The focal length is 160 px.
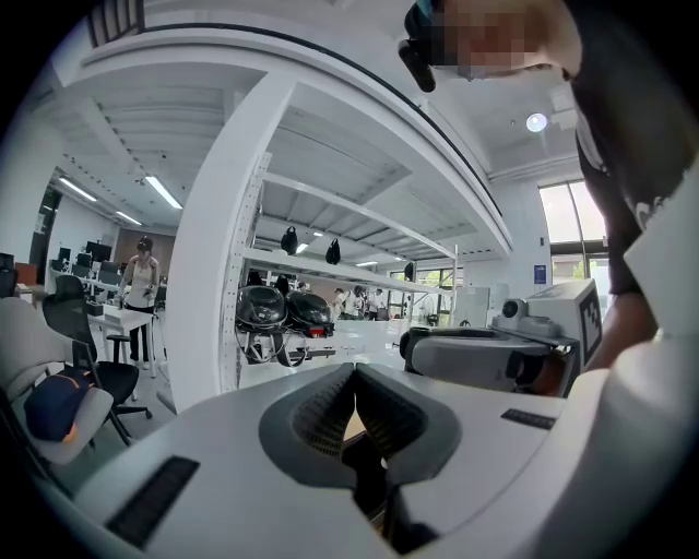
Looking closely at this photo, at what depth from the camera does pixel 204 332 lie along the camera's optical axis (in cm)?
51.6

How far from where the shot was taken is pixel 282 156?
5.578 ft

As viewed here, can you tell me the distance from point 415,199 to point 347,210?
189.4cm

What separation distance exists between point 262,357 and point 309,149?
209.3 cm

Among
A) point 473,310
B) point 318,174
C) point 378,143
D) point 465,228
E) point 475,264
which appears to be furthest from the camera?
point 475,264

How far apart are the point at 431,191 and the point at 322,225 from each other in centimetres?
180.8

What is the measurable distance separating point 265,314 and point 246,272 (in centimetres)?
62.0

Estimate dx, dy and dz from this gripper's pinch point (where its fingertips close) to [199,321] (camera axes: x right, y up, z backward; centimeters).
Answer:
(-61.0, -11.1, -39.5)

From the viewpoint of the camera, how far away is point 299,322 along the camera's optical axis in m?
0.910

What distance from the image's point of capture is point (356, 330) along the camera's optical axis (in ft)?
4.067

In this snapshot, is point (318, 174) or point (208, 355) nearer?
point (208, 355)

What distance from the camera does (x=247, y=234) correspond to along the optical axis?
701 mm

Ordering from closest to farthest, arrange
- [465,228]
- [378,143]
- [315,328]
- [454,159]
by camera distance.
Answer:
[315,328]
[378,143]
[454,159]
[465,228]

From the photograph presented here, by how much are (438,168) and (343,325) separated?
1.793 m

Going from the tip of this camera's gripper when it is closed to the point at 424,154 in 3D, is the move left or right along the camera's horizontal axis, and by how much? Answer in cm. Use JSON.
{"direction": "right", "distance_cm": 68.3}

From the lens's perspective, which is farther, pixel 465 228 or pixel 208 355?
pixel 465 228

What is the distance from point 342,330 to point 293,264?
1.994 ft

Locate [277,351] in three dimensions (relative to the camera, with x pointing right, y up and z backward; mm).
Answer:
(-356, -345, -724)

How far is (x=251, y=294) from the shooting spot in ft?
2.647

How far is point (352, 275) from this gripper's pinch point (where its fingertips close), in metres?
0.904

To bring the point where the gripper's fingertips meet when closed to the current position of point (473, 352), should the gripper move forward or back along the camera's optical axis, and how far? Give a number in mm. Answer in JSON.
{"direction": "back", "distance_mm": 24}

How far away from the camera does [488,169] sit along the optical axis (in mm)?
3307

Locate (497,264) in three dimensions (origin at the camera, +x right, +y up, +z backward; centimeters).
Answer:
(384.8, 40.4, -351.4)

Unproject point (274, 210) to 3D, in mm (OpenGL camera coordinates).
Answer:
(-603, 549, -1169)

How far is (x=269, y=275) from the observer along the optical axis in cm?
502.5

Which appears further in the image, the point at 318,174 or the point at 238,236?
the point at 318,174

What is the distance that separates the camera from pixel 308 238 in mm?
4067
